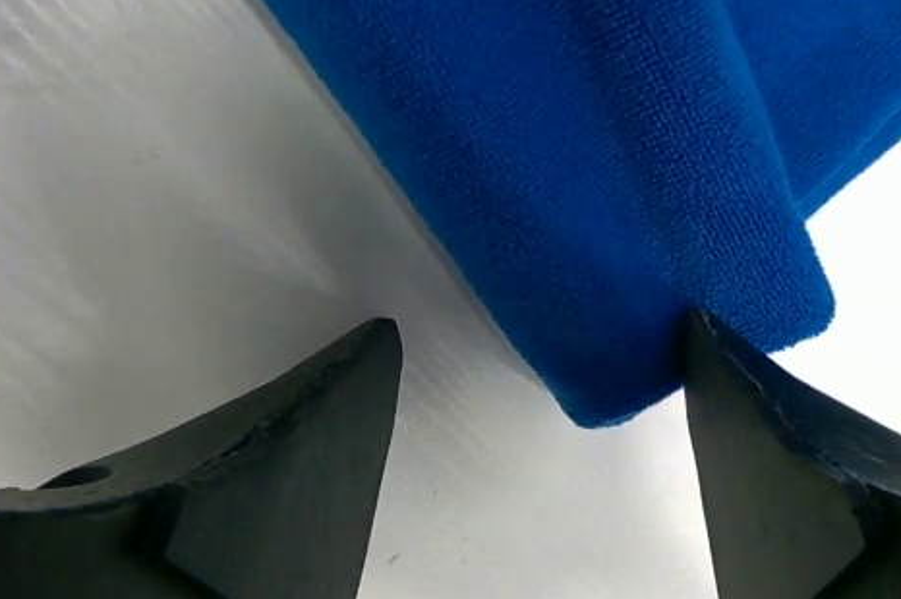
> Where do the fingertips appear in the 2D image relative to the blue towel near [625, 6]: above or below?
below
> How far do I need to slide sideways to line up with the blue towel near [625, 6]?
right: 1.6 centimetres
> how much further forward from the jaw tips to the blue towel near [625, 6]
3.8 centimetres
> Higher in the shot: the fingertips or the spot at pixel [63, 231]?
the spot at pixel [63, 231]
